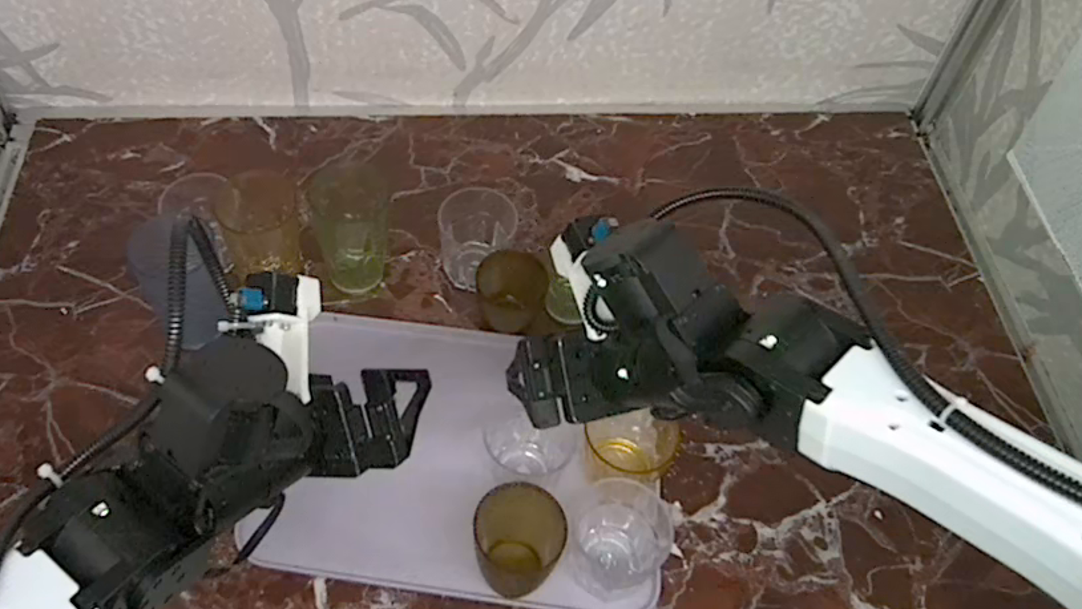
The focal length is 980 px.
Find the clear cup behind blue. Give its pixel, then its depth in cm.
(214, 197), 105.0 cm
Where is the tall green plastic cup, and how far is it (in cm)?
(355, 266), 101.4 cm
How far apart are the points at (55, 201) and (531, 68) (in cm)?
60.1
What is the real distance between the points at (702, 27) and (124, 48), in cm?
71.3
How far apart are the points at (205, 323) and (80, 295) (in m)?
0.154
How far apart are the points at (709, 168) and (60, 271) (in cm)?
77.0
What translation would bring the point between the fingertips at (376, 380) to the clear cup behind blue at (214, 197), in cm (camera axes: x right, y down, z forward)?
-18.7, -14.5, 28.5
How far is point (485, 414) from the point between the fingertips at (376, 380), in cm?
15.7
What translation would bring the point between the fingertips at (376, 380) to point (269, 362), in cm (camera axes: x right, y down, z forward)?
-5.7, -4.3, -17.2
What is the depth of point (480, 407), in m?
0.887
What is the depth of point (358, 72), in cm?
124.1
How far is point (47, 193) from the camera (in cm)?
116.5
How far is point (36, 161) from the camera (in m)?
1.199
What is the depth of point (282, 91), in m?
1.260
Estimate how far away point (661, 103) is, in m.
1.282
